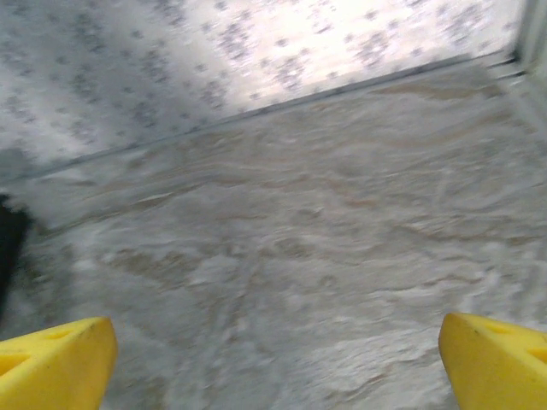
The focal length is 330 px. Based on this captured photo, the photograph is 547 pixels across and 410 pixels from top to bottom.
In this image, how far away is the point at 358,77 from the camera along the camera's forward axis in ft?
1.570

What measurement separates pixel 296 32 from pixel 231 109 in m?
0.149

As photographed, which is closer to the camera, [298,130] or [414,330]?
[414,330]

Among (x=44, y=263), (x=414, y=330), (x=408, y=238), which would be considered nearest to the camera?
(x=414, y=330)

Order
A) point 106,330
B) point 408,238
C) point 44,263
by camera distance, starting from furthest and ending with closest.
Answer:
point 44,263, point 408,238, point 106,330

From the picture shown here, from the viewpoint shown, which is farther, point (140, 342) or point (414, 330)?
point (140, 342)

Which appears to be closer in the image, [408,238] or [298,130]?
[408,238]

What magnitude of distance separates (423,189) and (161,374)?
304 millimetres

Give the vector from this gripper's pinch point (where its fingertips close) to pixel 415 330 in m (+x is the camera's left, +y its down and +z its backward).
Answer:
(-0.109, 0.063, -0.166)

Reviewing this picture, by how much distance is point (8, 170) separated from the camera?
0.595 metres

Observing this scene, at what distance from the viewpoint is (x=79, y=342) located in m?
0.079

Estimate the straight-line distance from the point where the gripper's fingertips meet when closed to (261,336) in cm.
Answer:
21.3

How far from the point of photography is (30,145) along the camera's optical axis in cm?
55.3

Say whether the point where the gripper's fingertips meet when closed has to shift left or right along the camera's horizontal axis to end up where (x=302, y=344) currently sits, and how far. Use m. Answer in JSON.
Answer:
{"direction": "right", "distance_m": 0.022}

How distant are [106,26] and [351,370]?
18.65 inches

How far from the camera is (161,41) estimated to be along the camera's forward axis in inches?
17.02

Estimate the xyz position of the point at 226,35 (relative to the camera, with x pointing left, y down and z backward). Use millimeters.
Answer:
(62, -221, -430)

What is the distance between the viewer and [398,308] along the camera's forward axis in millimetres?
272

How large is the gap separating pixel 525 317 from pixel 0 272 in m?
0.546

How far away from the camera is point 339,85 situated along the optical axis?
0.488m

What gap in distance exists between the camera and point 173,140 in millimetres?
514

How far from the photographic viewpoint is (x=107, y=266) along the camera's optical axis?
39.3 centimetres

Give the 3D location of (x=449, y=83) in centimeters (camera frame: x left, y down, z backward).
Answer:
(-22.3, -15.5, -42.0)

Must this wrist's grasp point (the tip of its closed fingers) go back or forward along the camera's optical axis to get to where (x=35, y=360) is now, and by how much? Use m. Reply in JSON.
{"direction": "back", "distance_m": 0.026}

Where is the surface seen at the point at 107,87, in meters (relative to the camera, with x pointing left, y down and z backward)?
(0.242, -0.171, -0.479)

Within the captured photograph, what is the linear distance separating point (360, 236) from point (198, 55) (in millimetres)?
323

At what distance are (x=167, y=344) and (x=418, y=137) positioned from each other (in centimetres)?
34.3
